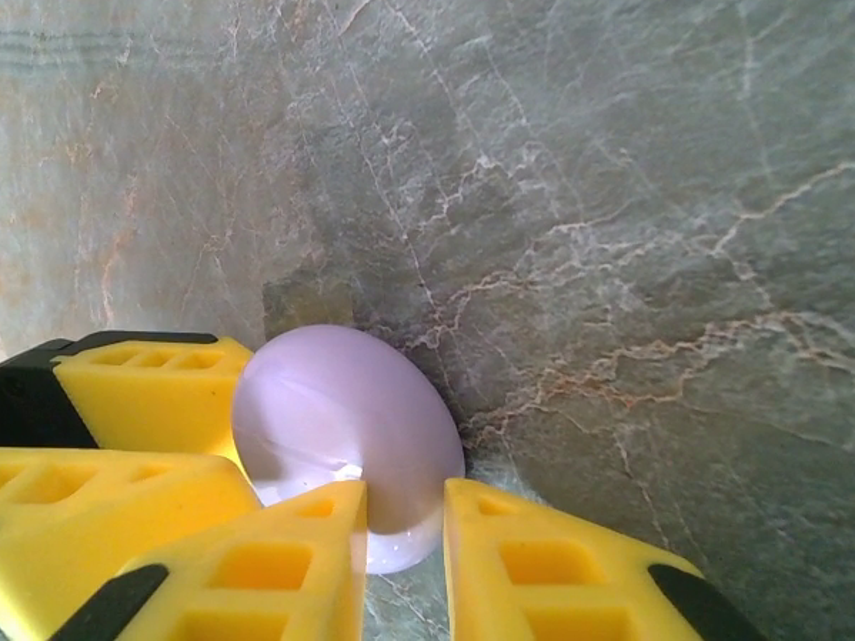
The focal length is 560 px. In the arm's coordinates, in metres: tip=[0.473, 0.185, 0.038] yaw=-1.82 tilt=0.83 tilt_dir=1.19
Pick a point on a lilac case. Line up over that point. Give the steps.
Lilac case: pixel (348, 427)
Going straight down, the gripper lands at: (406, 503)
Offset right in the picture ≈ -0.009 m
Offset up in the picture ≈ 0.012 m
Picture right, in the arm's axes = (cos(yaw), sin(yaw)) = (cos(-1.82), sin(-1.82)) = (-0.247, -0.969)
Picture up, in the arm's axes = (-sin(yaw), cos(yaw)) = (0.969, -0.247)
Move = offset right × picture right + offset up × picture up = -0.009 × (-0.247, -0.969) + 0.012 × (0.969, -0.247) = (0.014, 0.006) m
New position = tip + move = (0.473, 0.185) + (0.014, 0.006) = (0.487, 0.191) m
Length of the move = √(0.014² + 0.006²) = 0.015 m
Lined up before the move (within 0.02 m)? 0.015 < 0.02, so yes
